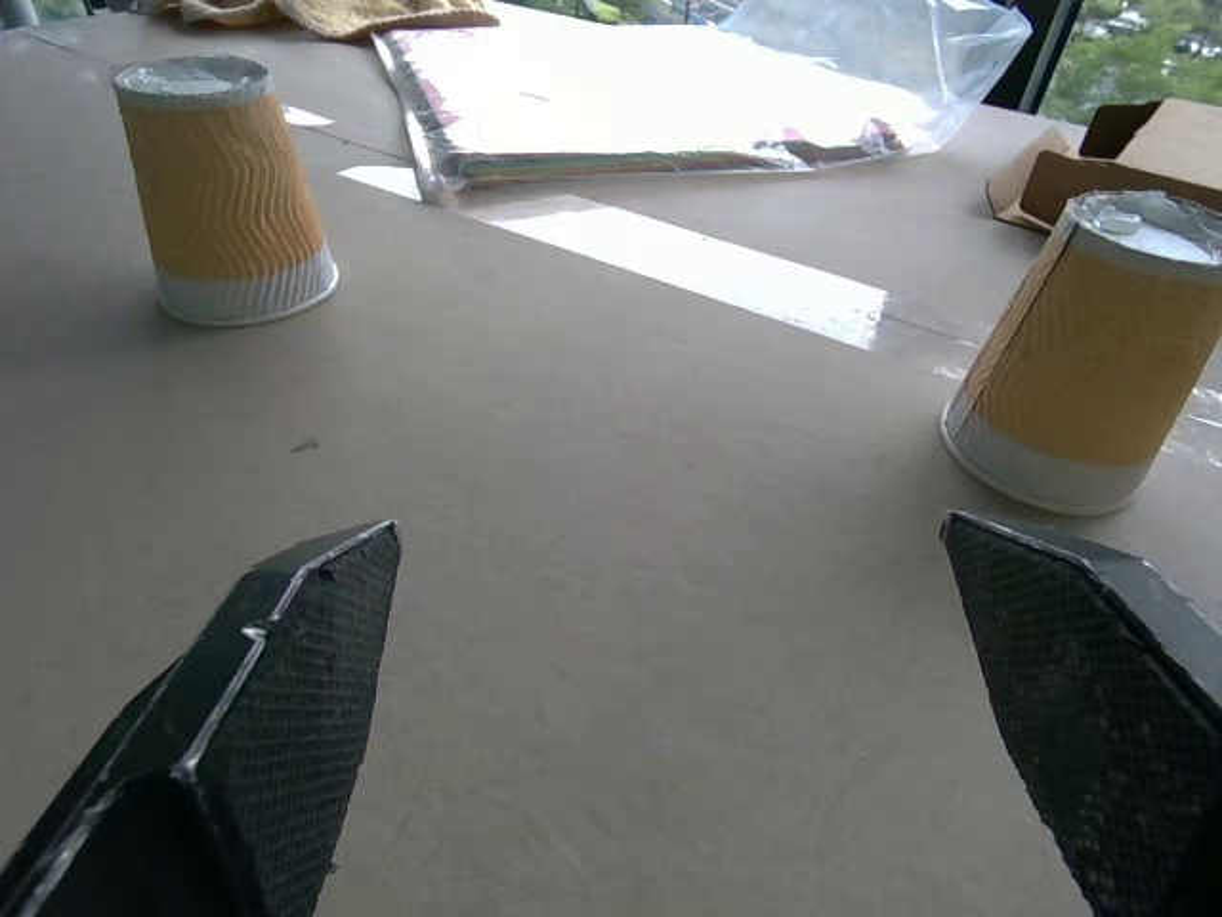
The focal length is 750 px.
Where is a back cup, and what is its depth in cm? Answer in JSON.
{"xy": [1093, 354], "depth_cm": 22.2}
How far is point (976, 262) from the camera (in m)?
0.37
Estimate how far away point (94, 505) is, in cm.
22.7
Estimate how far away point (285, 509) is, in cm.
22.9
